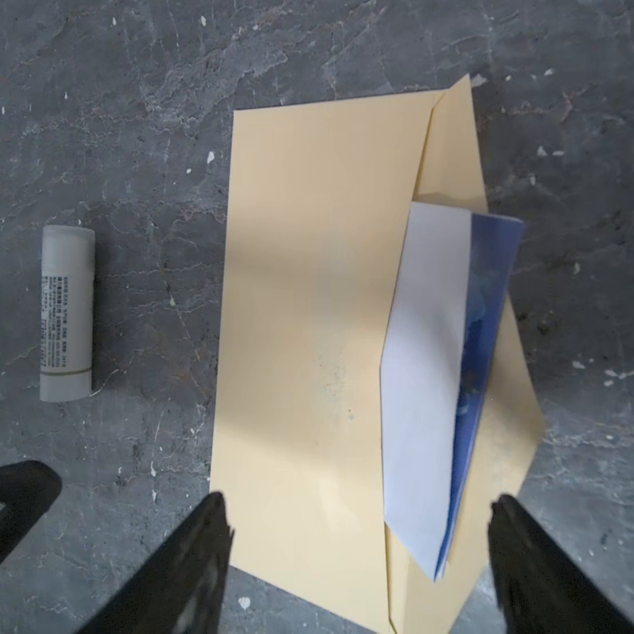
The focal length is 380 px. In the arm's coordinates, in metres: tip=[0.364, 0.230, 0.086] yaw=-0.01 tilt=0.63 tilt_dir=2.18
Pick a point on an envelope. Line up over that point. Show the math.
Envelope: pixel (311, 280)
Spot straight below the gripper: (420, 428)
Offset right in the picture ≈ -0.054 m
Offset up in the picture ≈ 0.058 m
Picture right, in the arm's axes = (cos(yaw), sin(yaw)) = (cos(-0.01), sin(-0.01)) = (1.000, -0.010)
Picture up, in the arm's axes = (-sin(yaw), cos(yaw)) = (0.010, 1.000)
Move = offset right × picture right + offset up × picture up = -0.054 × (1.000, -0.010) + 0.058 × (0.010, 1.000) = (-0.053, 0.059) m
New position = tip + move = (0.364, 0.230) + (-0.053, 0.059) = (0.311, 0.289) m
Distance to move = √((-0.053)² + 0.059²) = 0.079 m
Lined up before the move (within 0.02 m)? 0.079 ≥ 0.02, so no
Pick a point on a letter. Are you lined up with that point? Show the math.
Letter: pixel (429, 364)
Spot straight below the gripper: (420, 428)
Offset right in the picture ≈ 0.004 m
Offset up in the picture ≈ 0.025 m
Picture right, in the arm's axes = (cos(yaw), sin(yaw)) = (cos(-0.01), sin(-0.01)) = (1.000, -0.010)
Picture up, in the arm's axes = (-sin(yaw), cos(yaw)) = (0.010, 1.000)
Move = offset right × picture right + offset up × picture up = 0.004 × (1.000, -0.010) + 0.025 × (0.010, 1.000) = (0.004, 0.025) m
New position = tip + move = (0.364, 0.230) + (0.004, 0.025) = (0.368, 0.255) m
Distance to move = √(0.004² + 0.025²) = 0.025 m
Lined up (within 0.02 m)? 0.025 ≥ 0.02, so no
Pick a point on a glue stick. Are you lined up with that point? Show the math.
Glue stick: pixel (68, 313)
Spot straight below the gripper: (420, 428)
Offset right in the picture ≈ -0.204 m
Offset up in the picture ≈ 0.045 m
Picture right, in the arm's axes = (cos(yaw), sin(yaw)) = (cos(-0.01), sin(-0.01)) = (1.000, -0.010)
Picture up, in the arm's axes = (-sin(yaw), cos(yaw)) = (0.010, 1.000)
Move = offset right × picture right + offset up × picture up = -0.204 × (1.000, -0.010) + 0.045 × (0.010, 1.000) = (-0.204, 0.047) m
New position = tip + move = (0.364, 0.230) + (-0.204, 0.047) = (0.160, 0.277) m
Distance to move = √((-0.204)² + 0.047²) = 0.209 m
Lined up (within 0.02 m)? 0.209 ≥ 0.02, so no
